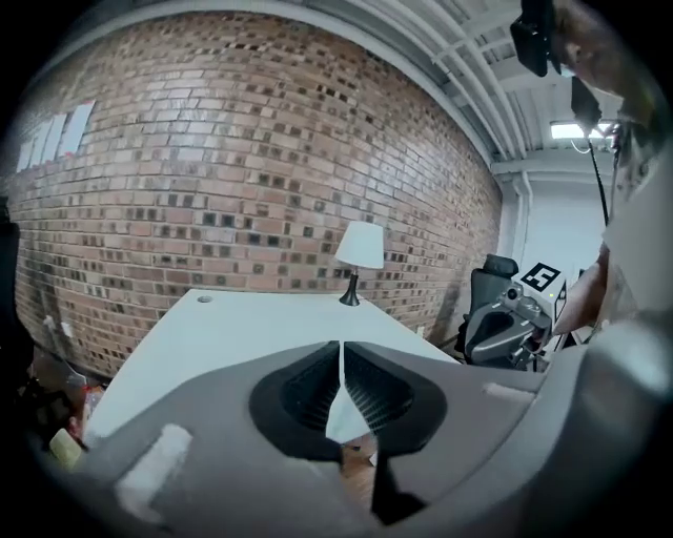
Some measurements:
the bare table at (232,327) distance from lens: 14 inches
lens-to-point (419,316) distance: 46 inches
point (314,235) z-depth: 27 inches
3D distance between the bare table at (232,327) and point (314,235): 18 inches
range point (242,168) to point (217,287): 19 inches
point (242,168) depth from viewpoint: 19 inches
